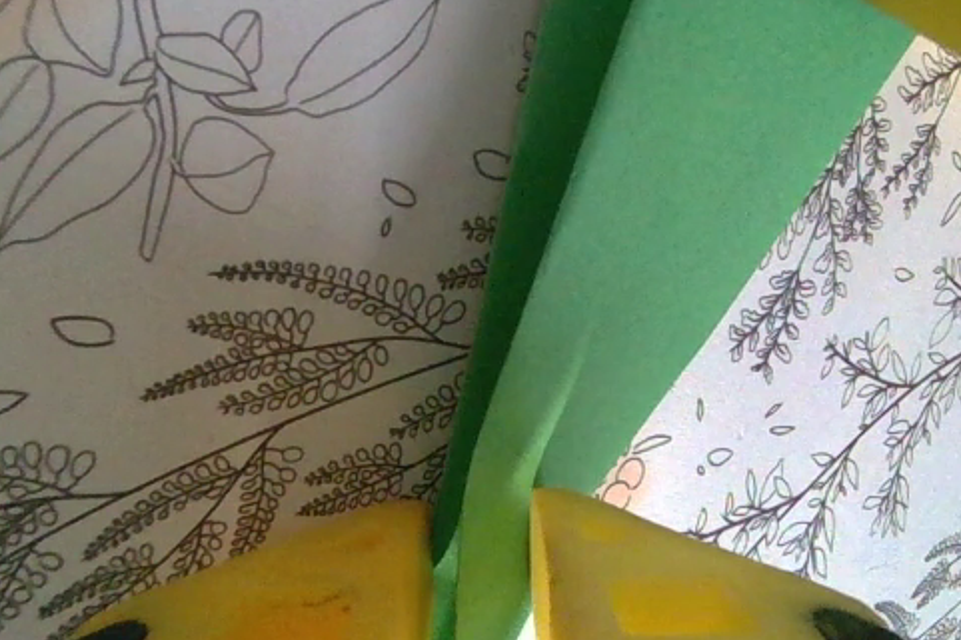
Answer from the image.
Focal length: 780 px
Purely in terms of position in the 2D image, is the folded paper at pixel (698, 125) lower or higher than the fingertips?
Higher
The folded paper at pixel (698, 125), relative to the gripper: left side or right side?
Right
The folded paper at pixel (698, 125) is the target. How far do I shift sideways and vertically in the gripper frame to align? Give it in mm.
Right by 25 millimetres; up by 45 millimetres
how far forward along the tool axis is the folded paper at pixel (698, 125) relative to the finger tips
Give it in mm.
Around 19 millimetres
